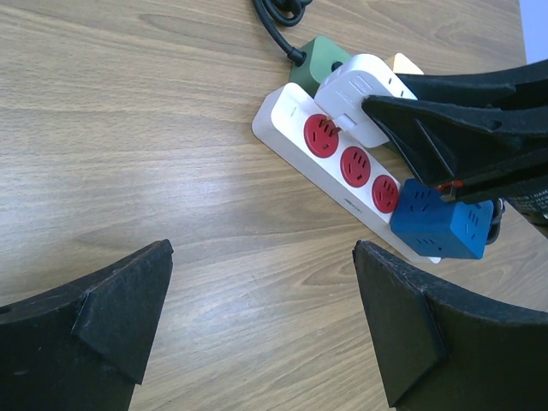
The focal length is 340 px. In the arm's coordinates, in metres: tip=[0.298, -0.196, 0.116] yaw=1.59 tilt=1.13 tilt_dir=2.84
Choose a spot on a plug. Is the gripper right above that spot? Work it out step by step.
Plug: pixel (360, 94)
Spot straight below the gripper: (186, 251)
Error right in the image ~ 0.087 m
Error up in the image ~ 0.104 m
Image right, in the arm's axes = (cos(yaw), sin(yaw)) = (cos(1.59), sin(1.59)) = (-0.019, 1.000)
Image up, in the arm's axes = (-sin(yaw), cos(yaw)) = (-1.000, -0.019)
Move = error right * image right + error up * image up = 0.087 * (-0.019, 1.000) + 0.104 * (-1.000, -0.019) = (-0.106, 0.085) m
New position = tip + move = (0.298, -0.196) + (-0.106, 0.085) = (0.192, -0.111) m
Length of the move = sqrt((-0.106)**2 + 0.085**2) = 0.136 m
Lined up (within 0.02 m)? 0.136 >= 0.02, so no
